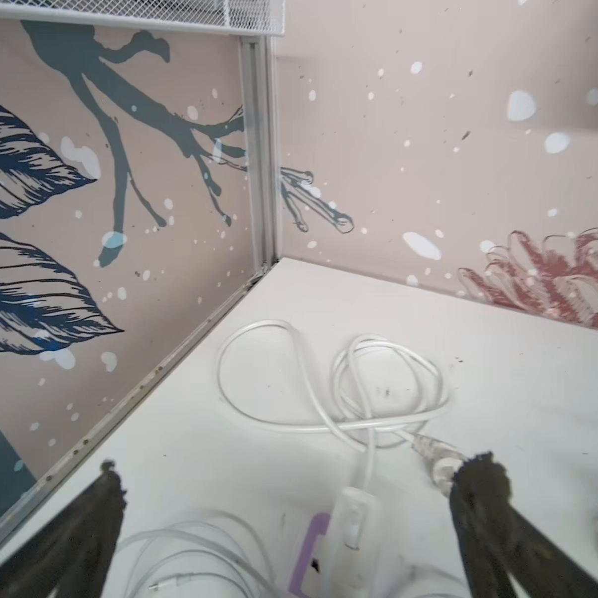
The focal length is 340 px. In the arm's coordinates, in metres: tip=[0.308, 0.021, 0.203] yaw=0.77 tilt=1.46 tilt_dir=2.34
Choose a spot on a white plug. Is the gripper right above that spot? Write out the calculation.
White plug: pixel (354, 518)
Spot straight below the gripper: below the picture
Error right in the picture ~ 0.039 m
Error up in the picture ~ 0.040 m
Picture right, in the arm's axes = (cos(yaw), sin(yaw)) = (cos(0.77), sin(0.77)) = (0.718, 0.696)
Picture up, in the arm's axes = (-sin(yaw), cos(yaw)) = (-0.696, 0.718)
Move = error right * picture right + error up * picture up = 0.039 * (0.718, 0.696) + 0.040 * (-0.696, 0.718) = (0.000, 0.056) m
Target = tip + move = (0.308, 0.021) + (0.000, 0.056) = (0.308, 0.077) m
Distance to move = sqrt(0.000**2 + 0.056**2) = 0.056 m
Lined up (within 0.02 m)? 0.056 >= 0.02, so no
